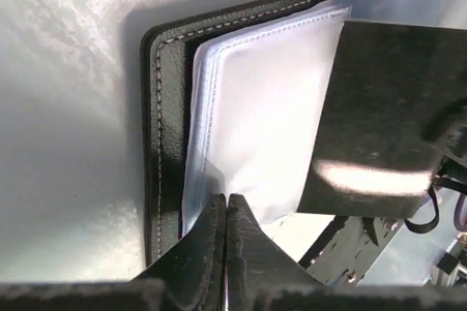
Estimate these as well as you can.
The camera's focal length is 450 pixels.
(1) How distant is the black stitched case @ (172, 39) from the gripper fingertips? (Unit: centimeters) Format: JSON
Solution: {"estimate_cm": 6.2}
